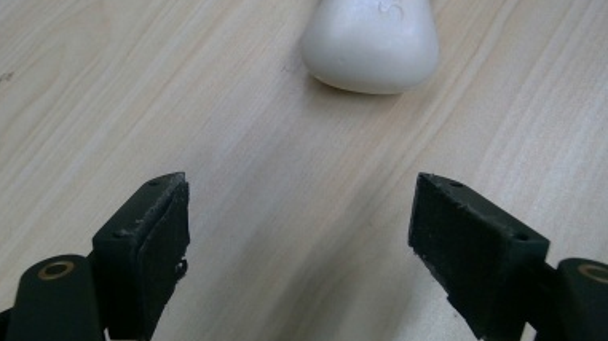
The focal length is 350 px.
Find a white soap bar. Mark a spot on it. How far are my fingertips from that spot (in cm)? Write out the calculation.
Where the fingertips would meet: pixel (301, 193), depth ≈ 11.2 cm
White soap bar: pixel (369, 42), depth ≈ 12.1 cm
Forward = object depth − fingertip depth = 12.1 − 11.2 = 0.9 cm
Right of the fingertips ≈ 2.5 cm
Down from the fingertips ≈ -5.3 cm
Total distance = √(forward² + right² + down²) = √(0.9² + 2.5² + (-5.3)²) = 5.9 cm
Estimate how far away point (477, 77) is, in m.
0.144
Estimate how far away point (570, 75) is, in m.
0.140
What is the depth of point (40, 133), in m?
0.160
